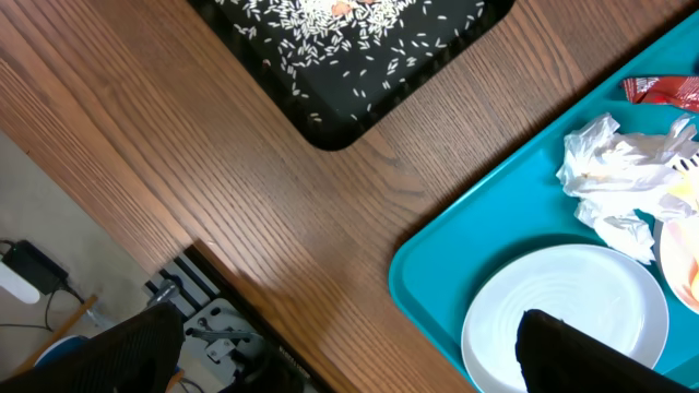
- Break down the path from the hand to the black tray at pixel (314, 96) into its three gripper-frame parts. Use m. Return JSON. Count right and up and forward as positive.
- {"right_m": -0.03, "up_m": 0.02, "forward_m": 0.23}
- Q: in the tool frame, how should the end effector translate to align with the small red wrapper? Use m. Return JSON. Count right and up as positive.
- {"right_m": 0.26, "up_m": 0.03}
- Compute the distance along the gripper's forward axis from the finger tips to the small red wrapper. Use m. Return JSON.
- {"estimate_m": 0.22}
